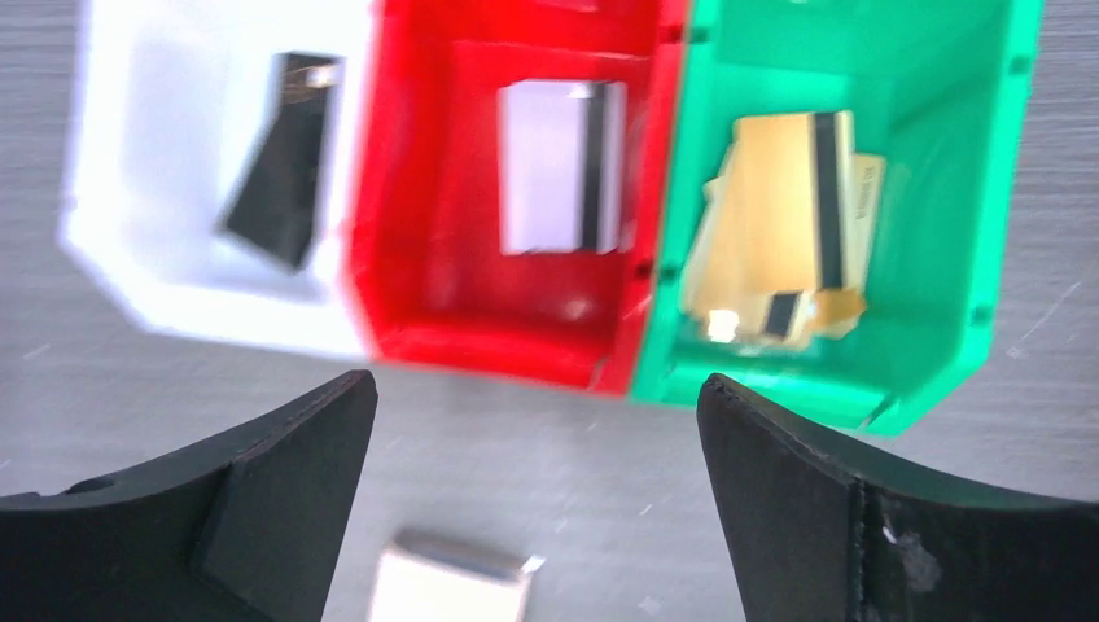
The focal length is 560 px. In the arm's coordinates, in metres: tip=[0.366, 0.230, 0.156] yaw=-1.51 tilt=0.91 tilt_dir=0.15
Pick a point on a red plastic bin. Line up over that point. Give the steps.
Red plastic bin: pixel (528, 316)
Where the gripper would land: (560, 365)
Error right in the image ≈ -0.021 m
Error up in the image ≈ 0.022 m
Image right, in the arm's axes = (cos(yaw), sin(yaw)) = (cos(-1.51), sin(-1.51)) = (0.061, -0.998)
Image up, in the arm's axes = (-sin(yaw), cos(yaw)) = (0.998, 0.061)
Move = error right × image right + error up × image up = -0.021 × (0.061, -0.998) + 0.022 × (0.998, 0.061) = (0.021, 0.022) m
New position = tip + move = (0.366, 0.230) + (0.021, 0.022) = (0.387, 0.252) m
Distance to move = √(0.021² + 0.022²) = 0.030 m
Lined up before the move (within 0.02 m)? 0.030 ≥ 0.02, so no
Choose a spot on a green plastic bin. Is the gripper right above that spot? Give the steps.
Green plastic bin: pixel (922, 64)
Where the gripper would land: (560, 365)
Error right in the image ≈ 0.156 m
Error up in the image ≈ 0.128 m
Image right, in the arm's axes = (cos(yaw), sin(yaw)) = (cos(-1.51), sin(-1.51)) = (0.061, -0.998)
Image up, in the arm's axes = (-sin(yaw), cos(yaw)) = (0.998, 0.061)
Move = error right × image right + error up × image up = 0.156 × (0.061, -0.998) + 0.128 × (0.998, 0.061) = (0.137, -0.148) m
New position = tip + move = (0.366, 0.230) + (0.137, -0.148) = (0.503, 0.082) m
Distance to move = √(0.137² + (-0.148)²) = 0.202 m
Lined up (within 0.02 m)? 0.202 ≥ 0.02, so no
